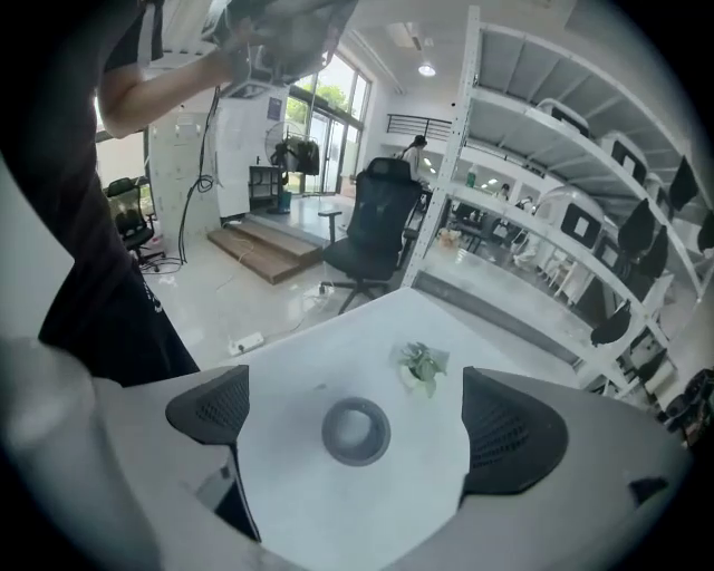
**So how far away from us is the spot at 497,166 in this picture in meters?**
3.151 m

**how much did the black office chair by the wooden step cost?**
Can't tell the chair's price from a photo.

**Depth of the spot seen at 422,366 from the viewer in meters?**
0.253 m

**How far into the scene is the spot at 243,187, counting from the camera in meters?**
1.894 m

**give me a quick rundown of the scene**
It's a bright indoor workspace seen through a fisheye lens, with two dark gripper fingers over a white tabletop that has a round gray object and some greenery on it. A person in dark clothes stands on the left, and metal shelves run along the right. Behind the table there's a black office chair, a wooden step and big windows.

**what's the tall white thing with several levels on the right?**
A metal shelving unit.

